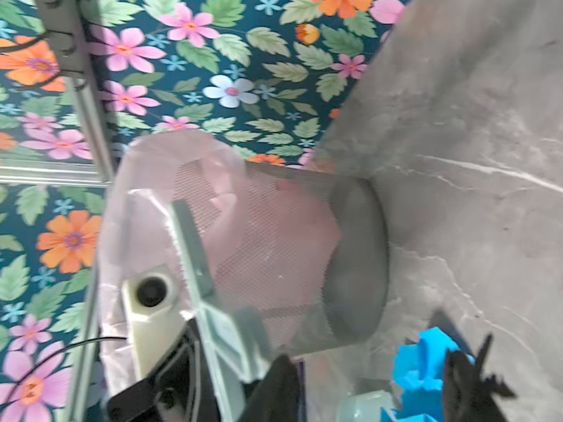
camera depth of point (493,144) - 11.5 inches
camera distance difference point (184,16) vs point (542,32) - 11.3 inches
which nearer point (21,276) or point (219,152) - point (219,152)
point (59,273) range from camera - 36.4 inches
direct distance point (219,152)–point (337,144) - 11.7 inches
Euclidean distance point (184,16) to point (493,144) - 16.9 inches
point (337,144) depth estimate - 25.7 inches
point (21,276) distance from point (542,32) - 38.5 inches
